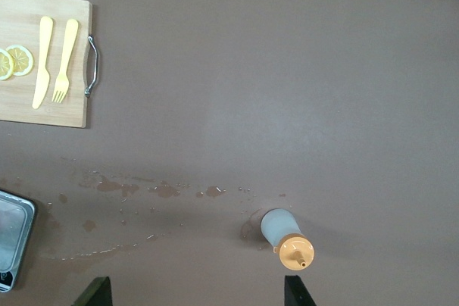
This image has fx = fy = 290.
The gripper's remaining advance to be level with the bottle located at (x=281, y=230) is 313 millimeters.
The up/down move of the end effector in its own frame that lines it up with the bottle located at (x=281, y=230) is 72 millimeters down.
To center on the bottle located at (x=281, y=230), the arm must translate right.
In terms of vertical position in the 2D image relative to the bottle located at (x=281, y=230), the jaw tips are further down.
